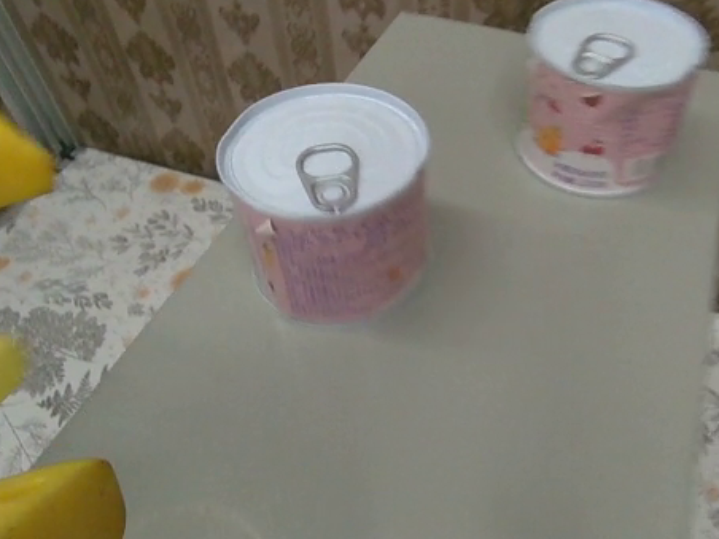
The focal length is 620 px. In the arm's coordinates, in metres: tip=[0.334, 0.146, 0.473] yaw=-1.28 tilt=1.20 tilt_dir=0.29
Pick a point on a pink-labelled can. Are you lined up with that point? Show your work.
Pink-labelled can: at (320, 162)
Going straight down, the gripper lands: below the picture
Offset right in the picture ≈ -0.036 m
Offset up in the picture ≈ 0.135 m
Picture right, in the arm's axes = (cos(yaw), sin(yaw)) = (cos(-1.28), sin(-1.28)) = (0.287, -0.958)
Picture up, in the arm's axes = (-sin(yaw), cos(yaw)) = (0.958, 0.287)
Move = offset right × picture right + offset up × picture up = -0.036 × (0.287, -0.958) + 0.135 × (0.958, 0.287) = (0.119, 0.073) m
Goal = tip + move = (0.334, 0.146) + (0.119, 0.073) = (0.453, 0.219) m
Length of the move = √(0.119² + 0.073²) = 0.140 m
Lined up (within 0.02 m)? 0.140 ≥ 0.02, so no
